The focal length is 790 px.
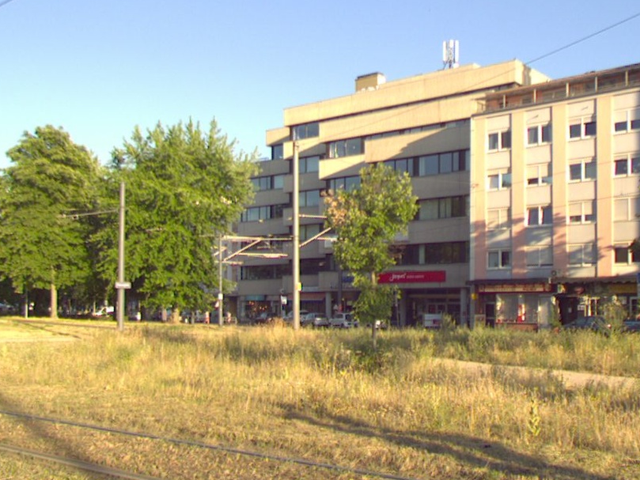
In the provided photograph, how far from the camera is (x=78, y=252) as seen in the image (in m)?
66.7

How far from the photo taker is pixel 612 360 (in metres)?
18.8

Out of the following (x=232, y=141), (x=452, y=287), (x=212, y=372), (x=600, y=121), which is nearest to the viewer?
(x=212, y=372)

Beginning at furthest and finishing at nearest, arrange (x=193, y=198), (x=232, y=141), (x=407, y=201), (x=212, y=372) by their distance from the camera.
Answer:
(x=232, y=141) → (x=193, y=198) → (x=212, y=372) → (x=407, y=201)

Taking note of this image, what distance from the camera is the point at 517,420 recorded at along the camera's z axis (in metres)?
10.6

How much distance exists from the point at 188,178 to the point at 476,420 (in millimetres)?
52605

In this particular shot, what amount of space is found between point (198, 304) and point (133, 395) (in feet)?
162

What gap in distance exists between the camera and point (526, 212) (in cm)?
5880

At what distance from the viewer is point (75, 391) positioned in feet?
47.8

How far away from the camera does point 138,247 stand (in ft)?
201

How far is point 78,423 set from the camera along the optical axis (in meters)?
10.6

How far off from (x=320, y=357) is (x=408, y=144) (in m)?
55.0

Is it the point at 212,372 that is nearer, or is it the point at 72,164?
the point at 212,372

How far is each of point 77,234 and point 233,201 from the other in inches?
619

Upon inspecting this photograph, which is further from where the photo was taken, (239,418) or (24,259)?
(24,259)

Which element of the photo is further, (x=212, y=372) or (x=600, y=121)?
(x=600, y=121)

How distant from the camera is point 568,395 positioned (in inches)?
493

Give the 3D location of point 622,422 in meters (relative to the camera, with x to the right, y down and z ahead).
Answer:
(4.18, 2.46, 10.80)

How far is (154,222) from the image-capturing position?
5954 cm

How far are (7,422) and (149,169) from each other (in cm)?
5298

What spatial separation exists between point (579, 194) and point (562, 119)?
5.57m

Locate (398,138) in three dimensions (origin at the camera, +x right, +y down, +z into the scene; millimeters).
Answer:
(7214, -9000, 73266)

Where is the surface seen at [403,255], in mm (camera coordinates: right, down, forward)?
(1858, 347, 17615)
